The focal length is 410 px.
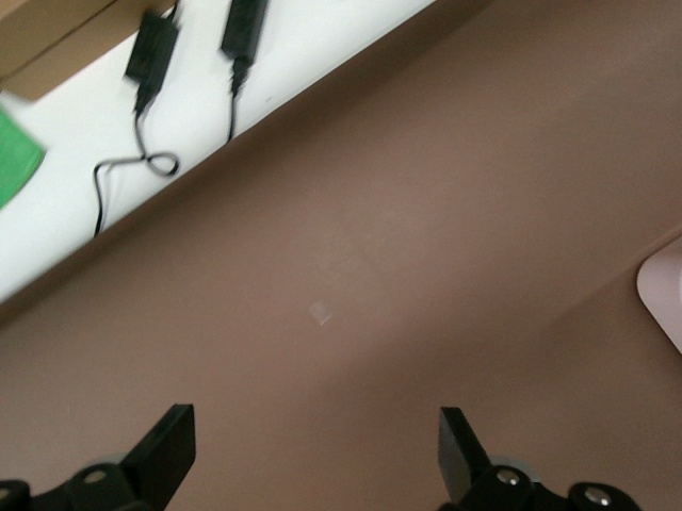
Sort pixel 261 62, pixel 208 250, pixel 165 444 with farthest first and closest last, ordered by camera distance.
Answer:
pixel 208 250 → pixel 261 62 → pixel 165 444

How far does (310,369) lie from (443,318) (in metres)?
0.196

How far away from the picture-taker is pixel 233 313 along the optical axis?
0.585m

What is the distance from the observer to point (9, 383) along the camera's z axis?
614 millimetres

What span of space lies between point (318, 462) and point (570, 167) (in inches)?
20.61

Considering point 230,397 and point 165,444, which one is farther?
point 230,397

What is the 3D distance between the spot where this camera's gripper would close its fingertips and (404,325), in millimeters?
408

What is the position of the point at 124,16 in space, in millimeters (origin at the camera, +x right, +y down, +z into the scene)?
(-273, -303, 508)

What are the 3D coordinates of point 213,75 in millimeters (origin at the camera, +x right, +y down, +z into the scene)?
(-167, -237, 524)

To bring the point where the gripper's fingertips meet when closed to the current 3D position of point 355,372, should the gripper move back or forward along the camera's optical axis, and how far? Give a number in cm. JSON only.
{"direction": "forward", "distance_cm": 40.4}

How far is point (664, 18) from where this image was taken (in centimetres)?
51.8

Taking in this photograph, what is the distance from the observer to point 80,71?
0.545 metres

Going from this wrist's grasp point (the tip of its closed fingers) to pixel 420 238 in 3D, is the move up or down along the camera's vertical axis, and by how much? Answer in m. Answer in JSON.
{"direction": "up", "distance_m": 0.091}

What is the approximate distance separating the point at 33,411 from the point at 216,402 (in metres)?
0.284

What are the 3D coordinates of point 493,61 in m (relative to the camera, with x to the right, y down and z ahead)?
(0.197, -0.263, 0.541)

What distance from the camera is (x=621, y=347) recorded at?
0.527 meters

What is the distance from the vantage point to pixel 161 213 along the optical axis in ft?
1.935

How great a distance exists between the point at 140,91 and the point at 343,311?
382 mm

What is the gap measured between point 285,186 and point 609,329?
468 millimetres

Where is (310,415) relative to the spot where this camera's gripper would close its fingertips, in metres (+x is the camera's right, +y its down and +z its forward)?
(-0.037, 0.155, 0.411)

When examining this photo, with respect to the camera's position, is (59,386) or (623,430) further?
(59,386)

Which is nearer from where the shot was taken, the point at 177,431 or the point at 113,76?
the point at 177,431

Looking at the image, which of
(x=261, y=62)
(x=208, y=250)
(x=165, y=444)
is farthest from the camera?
(x=208, y=250)

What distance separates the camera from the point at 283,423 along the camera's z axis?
0.579 metres

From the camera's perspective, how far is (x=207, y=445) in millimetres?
588

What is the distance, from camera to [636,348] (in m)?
0.525

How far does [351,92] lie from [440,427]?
510 millimetres
